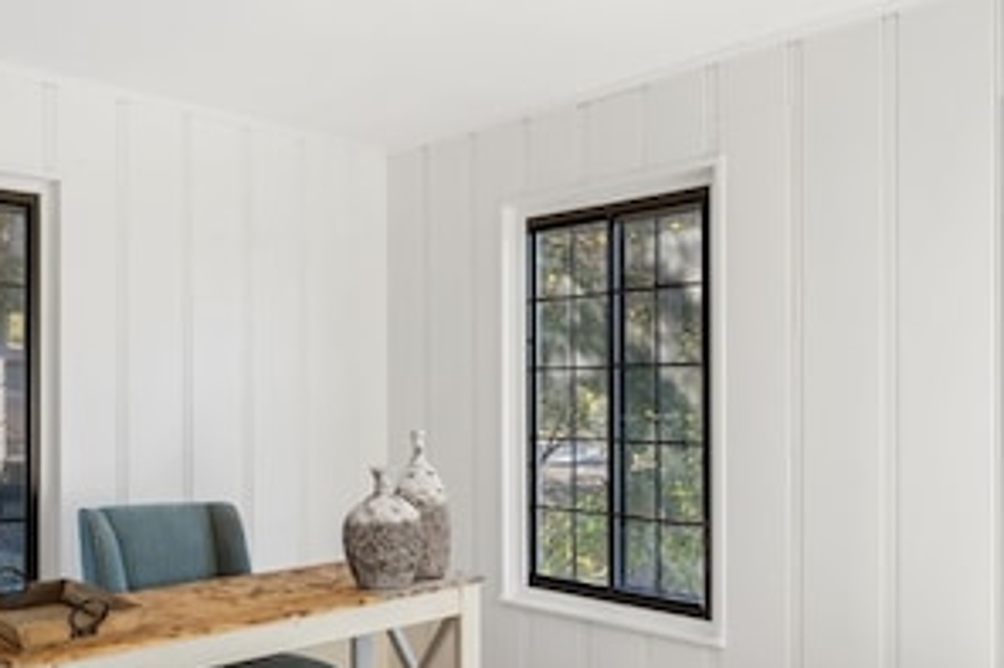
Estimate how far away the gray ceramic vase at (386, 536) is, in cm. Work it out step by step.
Endpoints: (380, 466), (380, 593)
Real span ≈ 38.1 cm
Span in pixels = 593 - 466 = 127 px
Focal length ≈ 1040 px
Depth = focal length · real span / span in pixels = 1040 · 38.1 / 127 = 312.0 cm
